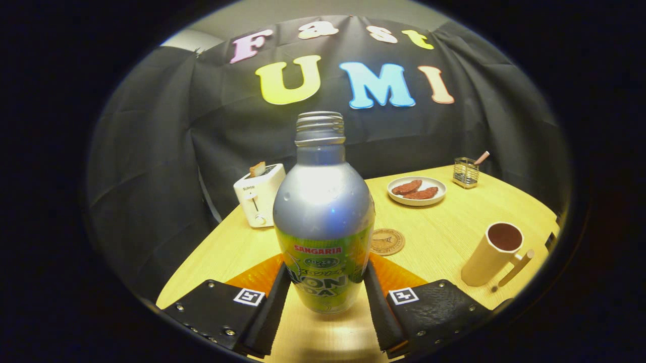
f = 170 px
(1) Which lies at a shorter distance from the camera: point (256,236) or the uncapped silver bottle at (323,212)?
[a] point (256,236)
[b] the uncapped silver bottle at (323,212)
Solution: [b]
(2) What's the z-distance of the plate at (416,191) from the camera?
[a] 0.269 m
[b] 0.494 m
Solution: [b]
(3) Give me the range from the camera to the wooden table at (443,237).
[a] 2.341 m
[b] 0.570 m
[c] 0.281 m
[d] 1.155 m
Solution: [c]
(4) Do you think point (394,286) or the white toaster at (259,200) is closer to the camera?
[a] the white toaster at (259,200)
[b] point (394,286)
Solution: [b]
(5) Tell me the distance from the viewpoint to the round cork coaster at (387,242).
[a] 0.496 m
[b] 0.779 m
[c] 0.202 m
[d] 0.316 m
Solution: [d]
